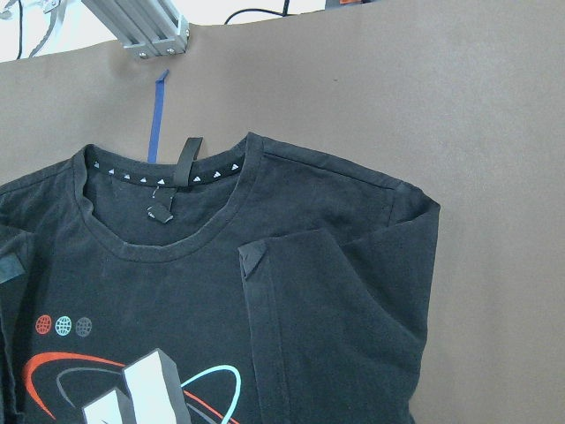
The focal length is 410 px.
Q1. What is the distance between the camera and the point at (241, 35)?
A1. 16.7 inches

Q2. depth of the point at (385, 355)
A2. 11.4 inches

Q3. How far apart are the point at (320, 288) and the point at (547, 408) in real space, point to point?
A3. 6.9 inches

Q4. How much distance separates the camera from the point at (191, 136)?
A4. 16.2 inches

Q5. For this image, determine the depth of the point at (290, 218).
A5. 14.1 inches

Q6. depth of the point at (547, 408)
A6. 11.0 inches

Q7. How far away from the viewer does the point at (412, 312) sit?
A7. 11.9 inches

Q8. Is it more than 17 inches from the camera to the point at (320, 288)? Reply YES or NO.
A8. NO

